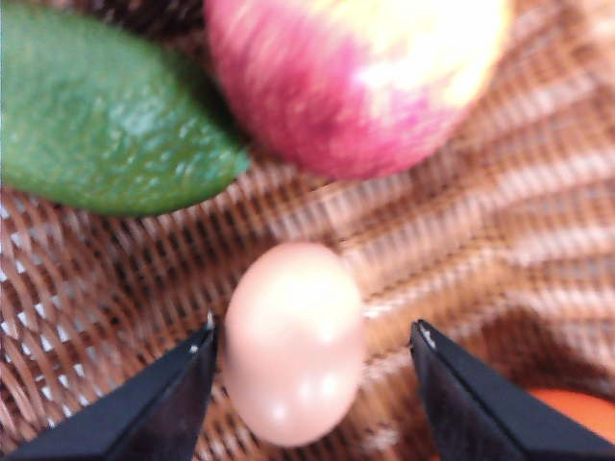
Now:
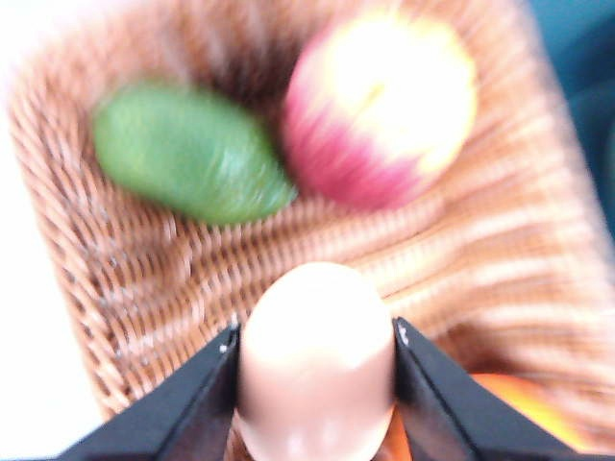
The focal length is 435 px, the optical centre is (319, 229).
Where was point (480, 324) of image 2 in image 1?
[520, 317]
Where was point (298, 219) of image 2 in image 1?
[259, 194]
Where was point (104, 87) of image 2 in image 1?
out of view
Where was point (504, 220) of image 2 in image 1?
[557, 175]
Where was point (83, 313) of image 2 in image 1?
out of view
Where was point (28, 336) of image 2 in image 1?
out of view
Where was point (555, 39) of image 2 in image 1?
out of view
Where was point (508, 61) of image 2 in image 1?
out of view
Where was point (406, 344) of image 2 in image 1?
on the gripper
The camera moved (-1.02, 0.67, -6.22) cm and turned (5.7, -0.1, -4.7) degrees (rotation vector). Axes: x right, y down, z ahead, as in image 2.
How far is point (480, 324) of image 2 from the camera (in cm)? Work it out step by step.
Match in image 1: (520, 317)
Lens distortion: small
Corrected for the turn = (520, 317) rotated by (-5.7, 0.1, 4.7) degrees = (517, 380)
Parallax in y = 380 - 324 = 56 px
Pixels from centre = 380 - 229 = 151 px
Depth = (focal length * move down - pixels from centre * move ahead) / parallax = (435 * 0.67 - 151 * (-6.22)) / 56 = (291.45 - (-939.22)) / 56 = 1230.67 / 56 = 22.0 cm
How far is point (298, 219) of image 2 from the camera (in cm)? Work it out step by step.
Match in image 1: (259, 194)
Lens distortion: small
Corrected for the turn = (259, 194) rotated by (-5.7, 0.1, 4.7) degrees = (261, 233)
Parallax in x = 261 - 298 = -37 px
Pixels from centre = 261 - 319 = -58 px
Depth = (focal length * move right - pixels from centre * move ahead) / parallax = (435 * (-1.02) - (-58) * (-6.22)) / (-37) = (-443.7 - 360.76) / (-37) = -804.46 / (-37) = 21.7 cm
